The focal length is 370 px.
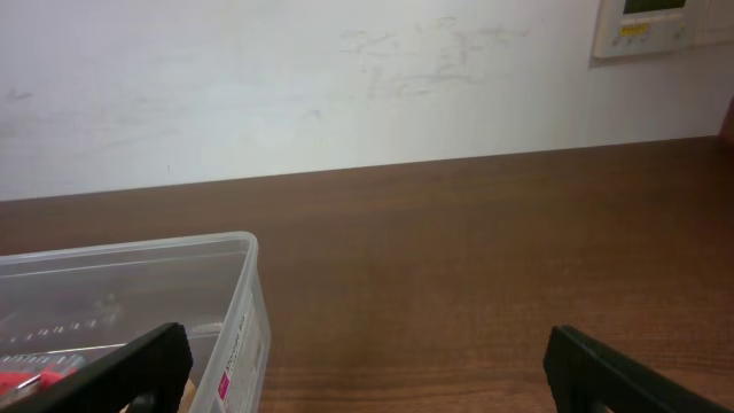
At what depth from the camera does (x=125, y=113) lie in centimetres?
58.5

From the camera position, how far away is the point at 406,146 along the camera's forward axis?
61.7cm

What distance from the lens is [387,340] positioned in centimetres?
30.9

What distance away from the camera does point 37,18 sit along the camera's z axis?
521 millimetres

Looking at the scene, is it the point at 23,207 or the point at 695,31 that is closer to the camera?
the point at 695,31

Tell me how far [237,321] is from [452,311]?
191mm

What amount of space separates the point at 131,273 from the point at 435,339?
9.88 inches

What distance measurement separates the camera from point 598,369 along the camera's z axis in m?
0.073

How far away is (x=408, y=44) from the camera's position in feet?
1.778

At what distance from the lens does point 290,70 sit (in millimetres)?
558

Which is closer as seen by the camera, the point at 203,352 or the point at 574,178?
the point at 203,352

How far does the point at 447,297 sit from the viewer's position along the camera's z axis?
344mm

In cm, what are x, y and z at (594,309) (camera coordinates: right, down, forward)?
(19.7, 8.8, 31.5)

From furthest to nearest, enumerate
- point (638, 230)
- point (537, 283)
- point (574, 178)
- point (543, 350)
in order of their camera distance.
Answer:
point (574, 178) > point (638, 230) > point (537, 283) > point (543, 350)

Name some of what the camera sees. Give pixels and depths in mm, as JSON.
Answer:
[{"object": "wall panel", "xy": [660, 26], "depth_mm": 530}]

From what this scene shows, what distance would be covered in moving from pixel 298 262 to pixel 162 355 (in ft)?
1.098

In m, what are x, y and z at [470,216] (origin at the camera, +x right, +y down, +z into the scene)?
(0.133, 0.013, 0.462)

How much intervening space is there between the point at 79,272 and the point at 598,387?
35.0 cm
